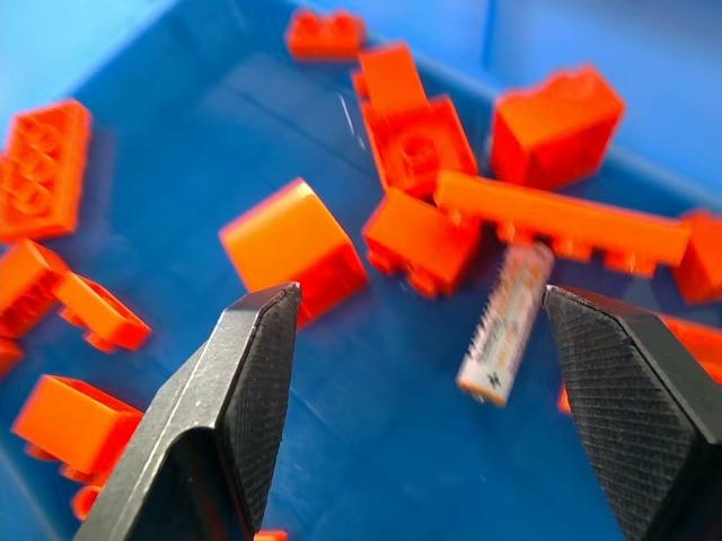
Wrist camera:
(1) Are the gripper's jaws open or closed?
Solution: Open
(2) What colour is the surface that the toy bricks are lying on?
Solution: Blue
(3) How far back from the lens is point (214, 393)? Give it in centimeters. A rough figure will do.
Solution: 6
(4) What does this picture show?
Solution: A gripper's two dark jaws are above a blue tray holding scattered orange toy bricks and a small pale cylinder with printed markings.
(5) Is the distance from the camera to point (309, 68) smaller than the distance from the camera to point (436, 442)?
Solution: No
(6) What's the difference between how far point (493, 82) is and how far point (440, 477) is from the camera? Give it in centimeters. A rough figure will do.
Solution: 4
(7) Depth of the long orange brick at pixel (562, 222) from the viewer? Give it in centimeters. A rough figure will do.
Solution: 12
